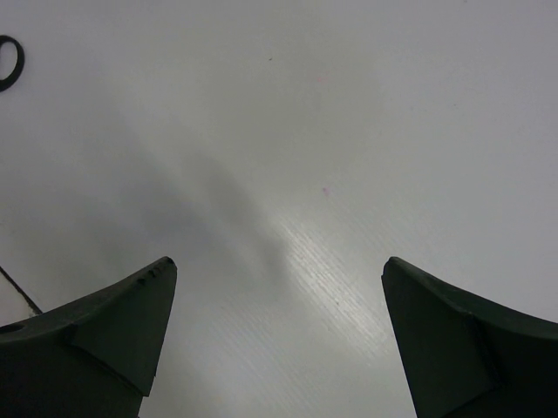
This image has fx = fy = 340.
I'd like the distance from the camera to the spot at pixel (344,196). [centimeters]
33.0 centimeters.
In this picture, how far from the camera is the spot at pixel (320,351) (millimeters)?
318 millimeters.
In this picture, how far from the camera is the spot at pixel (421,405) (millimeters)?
109 millimeters.
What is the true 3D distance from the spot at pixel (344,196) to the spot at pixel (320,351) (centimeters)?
14.7 centimeters.
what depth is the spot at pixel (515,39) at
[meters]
0.360 meters.
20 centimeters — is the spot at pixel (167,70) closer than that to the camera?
Nope.
